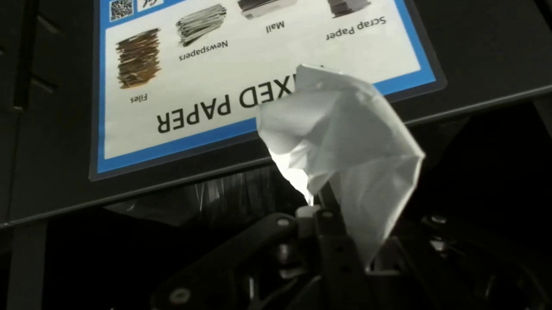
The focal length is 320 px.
Query: I'd like the distance from the camera to the spot at (x=481, y=86).
[1] 3.9 inches
[2] 1.8 inches
[3] 0.8 inches
[4] 8.5 inches
Result: 4
Query: So how far away from us is the spot at (x=48, y=69) in this picture?
[1] 13.1 inches
[2] 3.0 inches
[3] 27.6 inches
[4] 6.2 inches
Result: 1
Query: need distance the spot at (x=427, y=123) to the spot at (x=296, y=252)
[1] 2.9 inches
[2] 6.1 inches
Result: 2
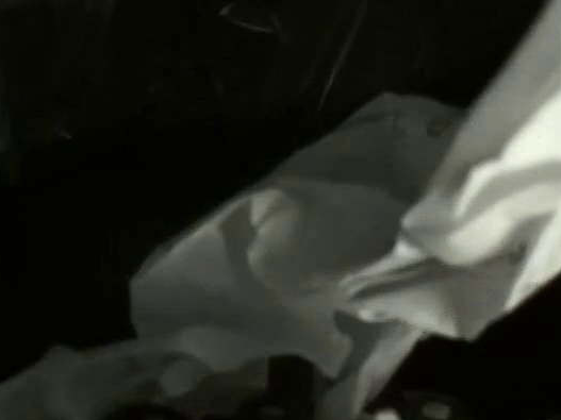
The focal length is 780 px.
Query: I'd like the distance from the camera to the spot at (x=225, y=343).
[1] 6.3 inches
[2] 4.1 inches
[3] 9.5 inches
[4] 14.5 inches
Result: 1
Query: So how far away from us is the spot at (x=229, y=338) in this picture?
[1] 3.6 inches
[2] 6.3 inches
[3] 1.2 inches
[4] 2.1 inches
Result: 2
Query: need distance the spot at (x=73, y=97) to the spot at (x=117, y=120)
[1] 0.6 inches
[2] 1.2 inches
Result: 2
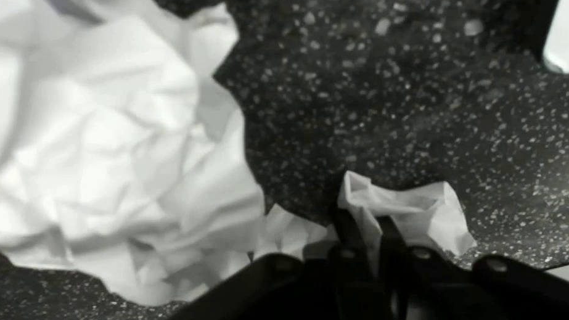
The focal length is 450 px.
Query: I'd like the distance from the camera to the spot at (x=140, y=102).
[1] 1.3 inches
[2] 0.7 inches
[3] 2.8 inches
[4] 5.7 inches
Result: 3
Query: So how far away from us is the spot at (x=234, y=20) in this picture?
[1] 10.1 inches
[2] 15.2 inches
[3] 4.4 inches
[4] 6.7 inches
Result: 3
Query: need distance the spot at (x=140, y=102) to the spot at (x=230, y=0)
[1] 2.0 inches
[2] 2.8 inches
Result: 1
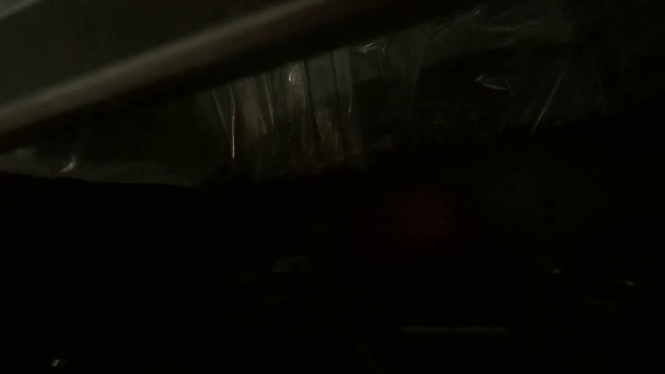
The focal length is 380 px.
Query: I'd like the distance from the camera to the spot at (x=258, y=157).
[1] 16.3 inches
[2] 31.3 inches
[3] 8.5 inches
[4] 59.8 inches
Result: 1
Query: So how far away from us is the spot at (x=302, y=133) in this picture?
[1] 18.0 inches
[2] 2.2 inches
[3] 4.4 inches
[4] 8.9 inches
Result: 1
Query: need distance the spot at (x=638, y=55) to the spot at (x=604, y=103)
[1] 2.8 inches
[2] 2.0 inches
Result: 2
